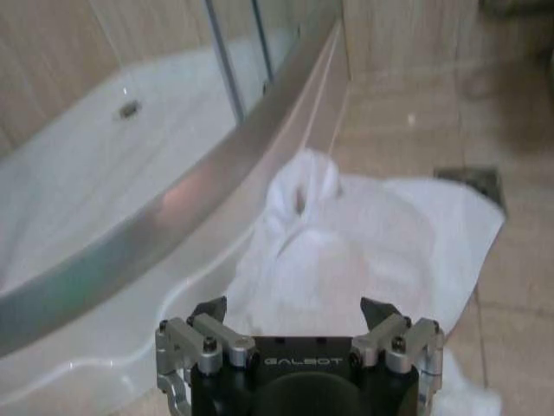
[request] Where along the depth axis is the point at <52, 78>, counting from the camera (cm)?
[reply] 88.3 cm
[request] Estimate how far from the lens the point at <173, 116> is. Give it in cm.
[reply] 84.6 cm
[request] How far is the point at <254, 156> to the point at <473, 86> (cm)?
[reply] 57.9 cm
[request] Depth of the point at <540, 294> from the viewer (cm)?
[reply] 42.2 cm
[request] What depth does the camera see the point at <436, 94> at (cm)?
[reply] 73.3 cm
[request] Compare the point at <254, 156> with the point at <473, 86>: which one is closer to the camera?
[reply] The point at <254, 156>
